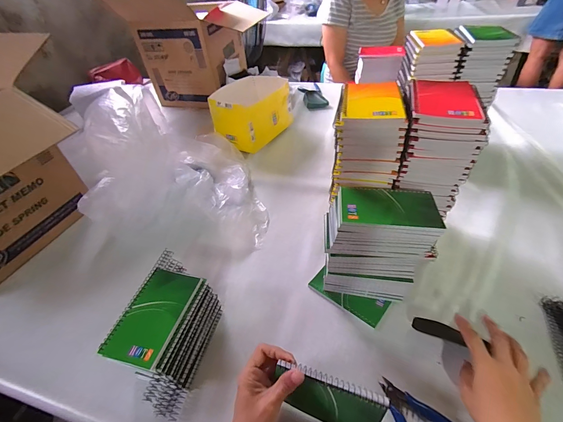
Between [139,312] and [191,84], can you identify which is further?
[191,84]

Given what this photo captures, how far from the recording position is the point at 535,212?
58.2 cm

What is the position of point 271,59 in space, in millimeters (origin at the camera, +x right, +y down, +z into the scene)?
(-83, -1214, 2238)

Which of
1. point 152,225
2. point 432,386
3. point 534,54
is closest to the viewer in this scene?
point 432,386

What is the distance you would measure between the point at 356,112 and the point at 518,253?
0.43m

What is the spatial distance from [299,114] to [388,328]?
2.469ft

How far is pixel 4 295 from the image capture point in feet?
1.84

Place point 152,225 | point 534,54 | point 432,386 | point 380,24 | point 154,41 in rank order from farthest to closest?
1. point 534,54
2. point 380,24
3. point 154,41
4. point 152,225
5. point 432,386

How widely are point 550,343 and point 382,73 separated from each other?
2.517ft

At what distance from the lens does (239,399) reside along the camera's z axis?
1.074 ft

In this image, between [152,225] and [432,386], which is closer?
[432,386]

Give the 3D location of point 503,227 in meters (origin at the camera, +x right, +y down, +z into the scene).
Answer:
(0.449, 0.033, 0.565)

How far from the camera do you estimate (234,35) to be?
1038mm

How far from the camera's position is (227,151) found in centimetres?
74.6

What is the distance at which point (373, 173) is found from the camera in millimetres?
422

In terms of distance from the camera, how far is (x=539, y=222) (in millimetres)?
564

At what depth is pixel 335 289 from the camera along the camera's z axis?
482mm

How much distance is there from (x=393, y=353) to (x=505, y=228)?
0.37 metres

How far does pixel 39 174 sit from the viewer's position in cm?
56.9

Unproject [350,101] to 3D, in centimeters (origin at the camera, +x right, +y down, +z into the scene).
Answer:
(10.1, -16.0, 40.7)

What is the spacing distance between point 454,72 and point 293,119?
464 millimetres

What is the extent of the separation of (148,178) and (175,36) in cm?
63.0

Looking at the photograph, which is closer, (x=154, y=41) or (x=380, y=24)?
(x=154, y=41)
